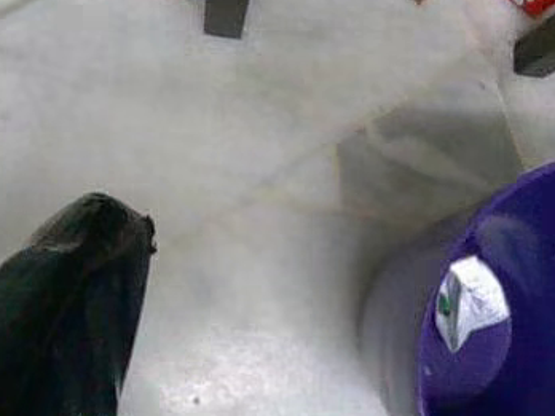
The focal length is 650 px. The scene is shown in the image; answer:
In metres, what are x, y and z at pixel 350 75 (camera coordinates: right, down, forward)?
(0.075, -0.136, 0.659)

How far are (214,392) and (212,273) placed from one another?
11.3cm

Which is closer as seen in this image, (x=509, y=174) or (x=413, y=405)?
(x=413, y=405)

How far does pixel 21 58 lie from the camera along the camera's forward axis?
2.005ft

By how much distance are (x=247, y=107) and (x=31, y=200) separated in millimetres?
221

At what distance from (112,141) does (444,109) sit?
340 millimetres

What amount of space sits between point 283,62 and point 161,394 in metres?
0.34

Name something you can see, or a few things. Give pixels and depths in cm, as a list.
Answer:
- small white-and-green scrap (472,303): 62.6 cm

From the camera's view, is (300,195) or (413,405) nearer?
(413,405)

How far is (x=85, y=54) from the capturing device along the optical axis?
0.62 m

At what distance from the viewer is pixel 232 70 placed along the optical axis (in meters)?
0.64

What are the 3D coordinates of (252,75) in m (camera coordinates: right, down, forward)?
(-0.024, -0.132, 0.642)

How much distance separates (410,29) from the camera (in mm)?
674

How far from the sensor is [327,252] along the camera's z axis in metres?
0.64

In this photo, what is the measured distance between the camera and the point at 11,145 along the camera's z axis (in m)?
0.60

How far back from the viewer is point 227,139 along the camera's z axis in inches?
24.95

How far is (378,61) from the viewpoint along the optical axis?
66.5 centimetres

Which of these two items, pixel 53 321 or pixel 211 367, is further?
pixel 211 367
